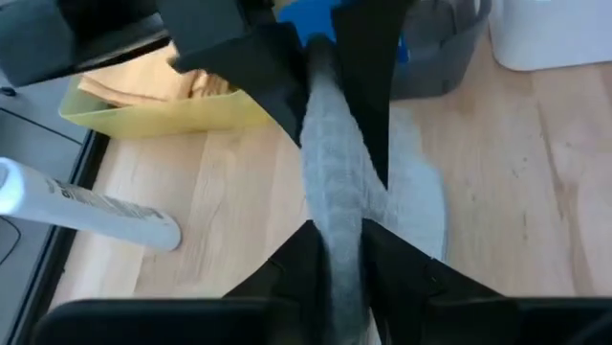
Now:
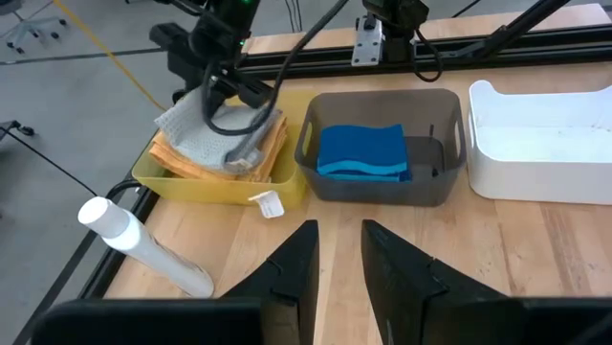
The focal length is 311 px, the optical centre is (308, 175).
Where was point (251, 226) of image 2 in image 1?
[216, 155]
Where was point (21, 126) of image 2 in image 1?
[0, 87]
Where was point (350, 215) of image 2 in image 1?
hidden
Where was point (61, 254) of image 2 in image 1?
hidden
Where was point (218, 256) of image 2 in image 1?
[182, 196]
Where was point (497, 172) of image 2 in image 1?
[539, 23]
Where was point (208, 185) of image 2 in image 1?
[150, 112]
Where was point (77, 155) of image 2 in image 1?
hidden
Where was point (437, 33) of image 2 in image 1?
out of view
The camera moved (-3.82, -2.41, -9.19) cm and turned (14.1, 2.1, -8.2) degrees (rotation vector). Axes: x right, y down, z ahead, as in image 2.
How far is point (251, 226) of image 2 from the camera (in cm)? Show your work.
Same point in image 1: (216, 155)
Lens distortion: small
Without the rotation = (216, 155) rotated by (-14.1, -2.1, 8.2) degrees = (201, 218)
Shift in x = 201 − 251 = -50 px
Pixels from centre = 201 − 308 = -107 px
Depth = (focal length × move right − pixels from centre × move ahead) ÷ shift = (311 × (-3.82) − (-107) × (-9.19)) ÷ (-50) = (-1188.02 − 983.33) ÷ (-50) = -2171.35 ÷ (-50) = 43.4 cm
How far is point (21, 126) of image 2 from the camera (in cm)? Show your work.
Same point in image 1: (0, 87)
Lens distortion: small
Without the rotation = (0, 87) rotated by (-14.1, -2.1, 8.2) degrees = (5, 121)
Shift in x = 5 − 21 = -16 px
Pixels from centre = 5 − 308 = -303 px
Depth = (focal length × move right − pixels from centre × move ahead) ÷ shift = (311 × (-3.82) − (-303) × (-9.19)) ÷ (-16) = (-1188.02 − 2784.57) ÷ (-16) = -3972.59 ÷ (-16) = 248.3 cm
